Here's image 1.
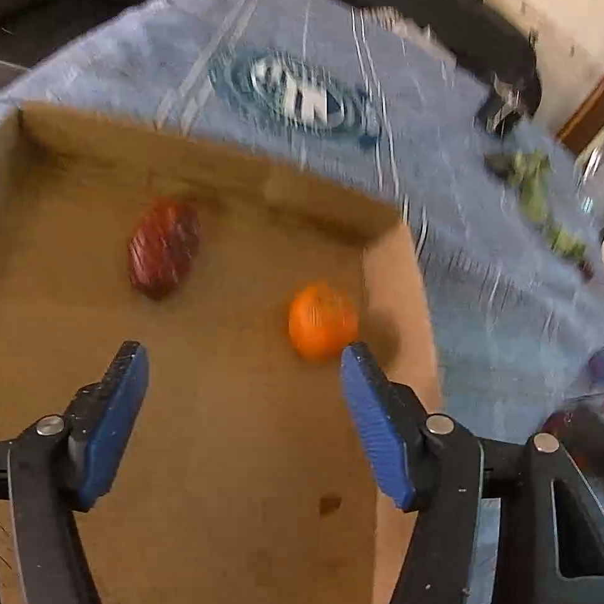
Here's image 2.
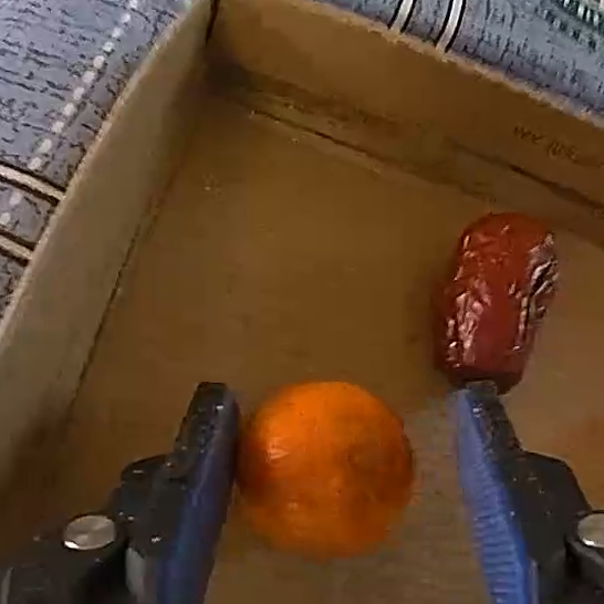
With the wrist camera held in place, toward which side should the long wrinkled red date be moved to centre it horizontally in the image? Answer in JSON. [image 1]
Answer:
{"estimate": "right"}
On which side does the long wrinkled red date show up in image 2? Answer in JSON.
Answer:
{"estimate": "right"}
